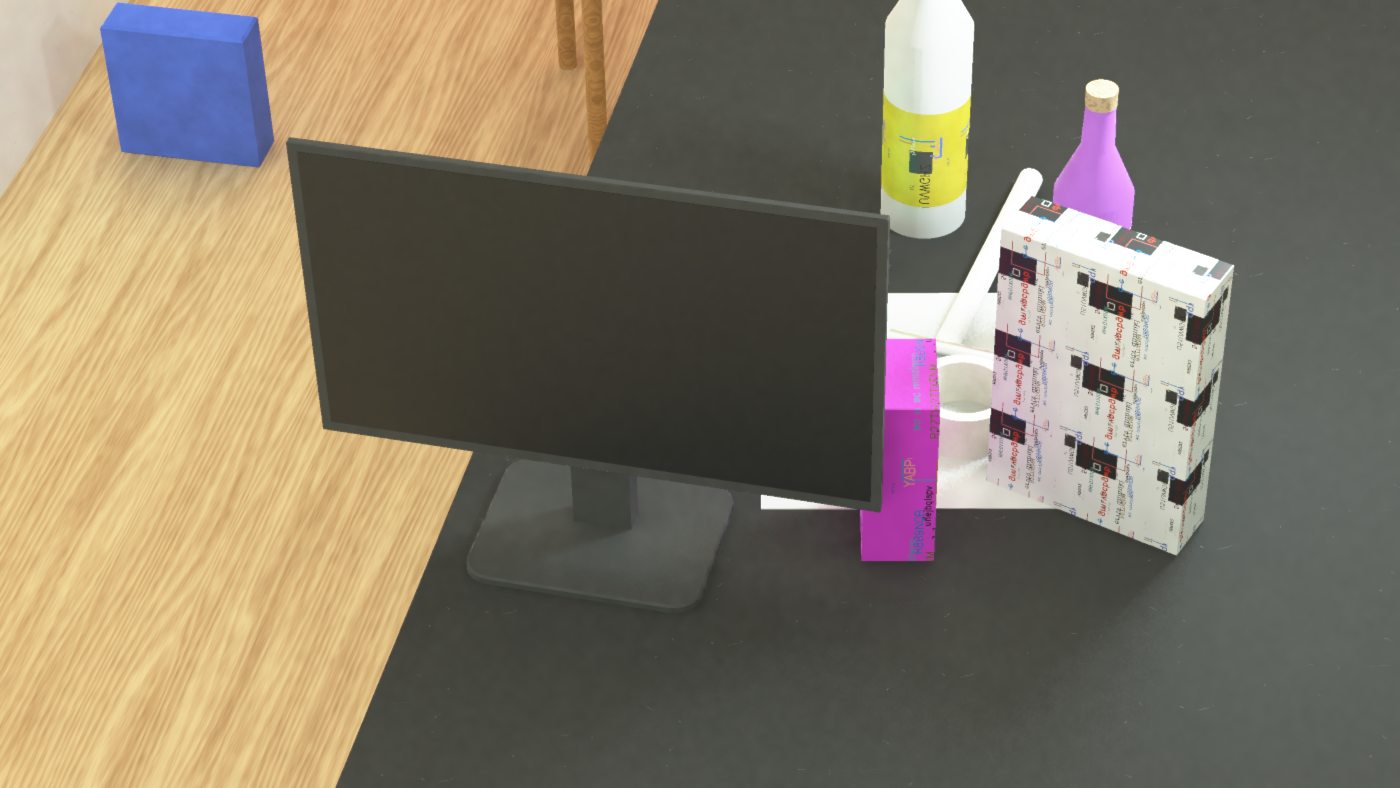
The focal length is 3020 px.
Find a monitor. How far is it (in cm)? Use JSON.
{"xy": [597, 354], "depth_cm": 263.2}
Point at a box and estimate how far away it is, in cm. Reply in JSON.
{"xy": [907, 457], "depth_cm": 266.5}
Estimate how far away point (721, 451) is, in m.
2.669
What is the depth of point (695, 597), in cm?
270.2
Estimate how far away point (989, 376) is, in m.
2.884
